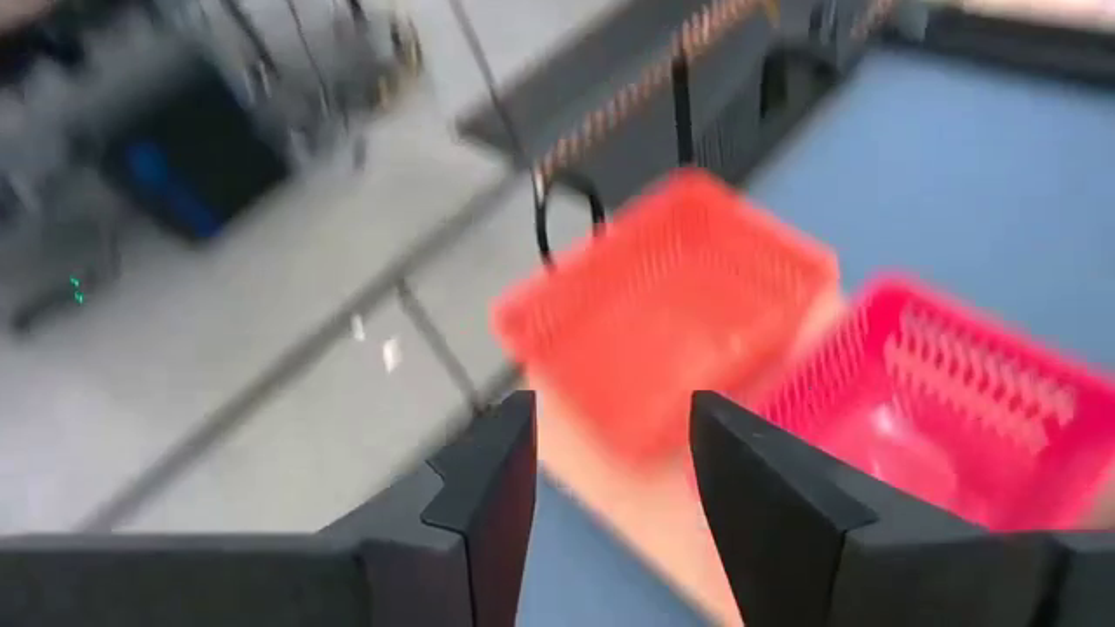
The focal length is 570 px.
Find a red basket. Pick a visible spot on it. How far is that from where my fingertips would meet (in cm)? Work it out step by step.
Where the fingertips would meet: at (614, 417), depth ≈ 11.0 cm
Red basket: at (659, 314), depth ≈ 35.7 cm
Ahead = object depth - fingertip depth = 35.7 - 11.0 = 24.7 cm
Right of the fingertips ≈ 5.1 cm
Down from the fingertips ≈ -2.2 cm
Total distance = sqrt(ahead^2 + right^2 + down^2) = sqrt(24.7^2 + 5.1^2 + (-2.2)^2) = 25.3 cm
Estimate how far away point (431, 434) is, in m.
1.37
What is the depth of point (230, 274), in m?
1.90
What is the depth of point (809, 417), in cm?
29.0
